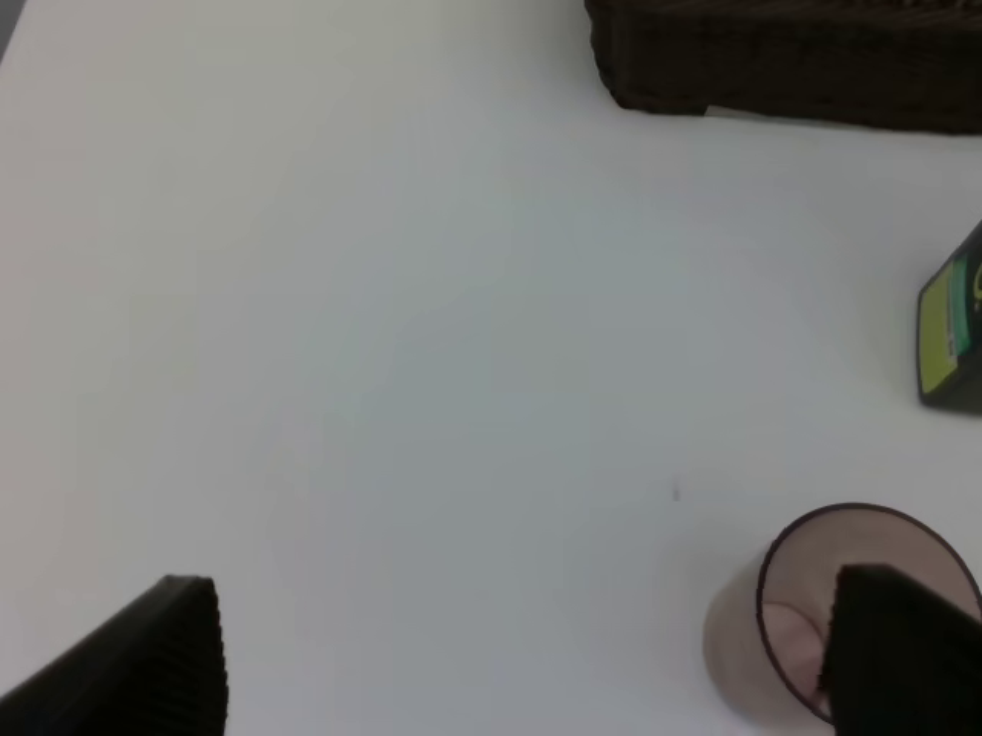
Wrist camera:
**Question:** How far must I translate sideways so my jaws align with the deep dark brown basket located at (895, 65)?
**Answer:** It comes to 17.0 cm to the right.

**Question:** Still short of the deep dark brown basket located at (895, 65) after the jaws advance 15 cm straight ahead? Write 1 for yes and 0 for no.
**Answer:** 1

